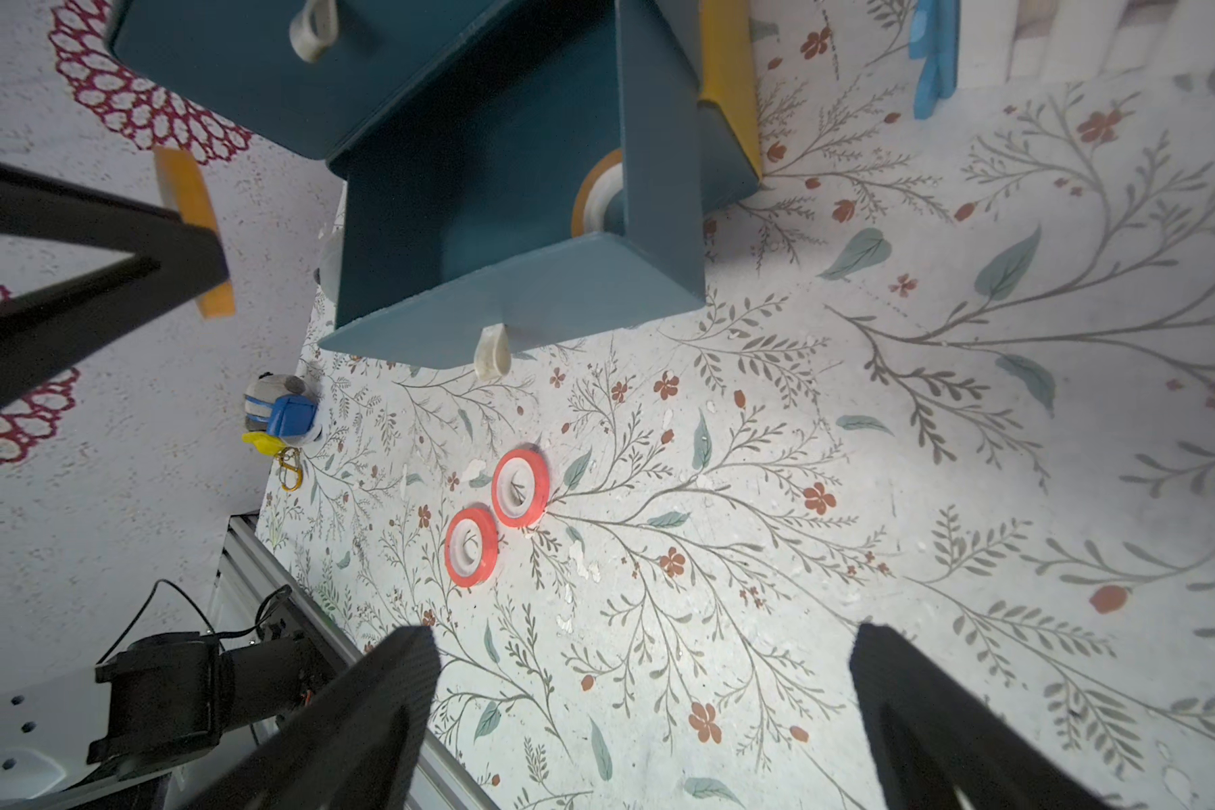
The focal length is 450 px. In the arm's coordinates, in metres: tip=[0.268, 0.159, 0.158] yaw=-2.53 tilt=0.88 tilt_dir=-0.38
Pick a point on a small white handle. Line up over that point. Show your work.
Small white handle: pixel (313, 28)
Going straight down, the gripper lands at: (818, 578)
Error right in the picture ≈ -0.103 m
Error up in the picture ≈ 0.172 m
Picture right, in the arm's axes = (cos(yaw), sin(yaw)) = (cos(-2.53), sin(-2.53)) = (-0.819, -0.574)
Picture up, in the arm's axes = (-sin(yaw), cos(yaw)) = (0.574, -0.819)
Move = error right × picture right + error up × picture up = -0.103 × (-0.819, -0.574) + 0.172 × (0.574, -0.819) = (0.183, -0.082) m
New position = tip + move = (0.268, 0.159) + (0.183, -0.082) = (0.451, 0.077) m
Length of the move = √(0.183² + (-0.082)²) = 0.201 m
Lined up before the move (within 0.02 m)? 0.201 ≥ 0.02, so no
